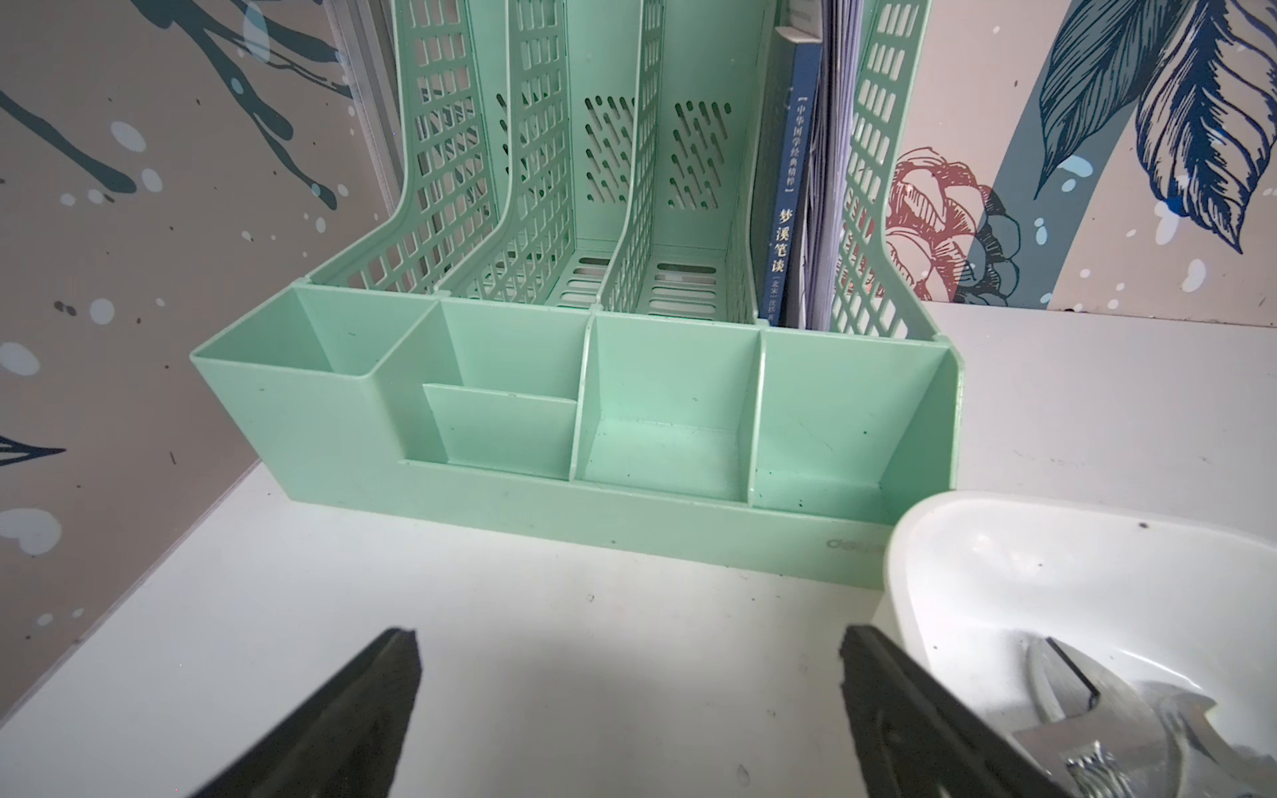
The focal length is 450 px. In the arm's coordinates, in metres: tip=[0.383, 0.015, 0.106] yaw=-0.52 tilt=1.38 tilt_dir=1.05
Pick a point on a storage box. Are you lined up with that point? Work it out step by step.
Storage box: at (1037, 554)
Going straight down, the gripper lands at: (627, 786)
Offset right in the image ≈ 0.165 m
Offset up in the image ≈ 0.061 m
Image right, in the arm's axes = (cos(yaw), sin(yaw)) = (cos(-0.52), sin(-0.52)) = (0.868, -0.497)
Image up, in the arm's axes = (-sin(yaw), cos(yaw)) = (0.497, 0.868)
Move = offset right × image right + offset up × image up = 0.165 × (0.868, -0.497) + 0.061 × (0.497, 0.868) = (0.174, -0.029) m
Target = tip + move = (0.383, 0.015) + (0.174, -0.029) = (0.557, -0.014) m
Length of the move = √(0.174² + (-0.029)²) = 0.176 m
Lined up (within 0.02 m)? 0.176 ≥ 0.02, so no
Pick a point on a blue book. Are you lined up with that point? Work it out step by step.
Blue book: at (783, 208)
Going straight down, the gripper lands at: (627, 786)
Offset right in the image ≈ 0.064 m
Offset up in the image ≈ 0.148 m
Image right, in the arm's axes = (cos(yaw), sin(yaw)) = (cos(-0.52), sin(-0.52)) = (0.868, -0.497)
Image up, in the arm's axes = (-sin(yaw), cos(yaw)) = (0.497, 0.868)
Move = offset right × image right + offset up × image up = 0.064 × (0.868, -0.497) + 0.148 × (0.497, 0.868) = (0.129, 0.097) m
Target = tip + move = (0.383, 0.015) + (0.129, 0.097) = (0.512, 0.112) m
Length of the move = √(0.129² + 0.097²) = 0.161 m
Lined up (within 0.02 m)? 0.161 ≥ 0.02, so no
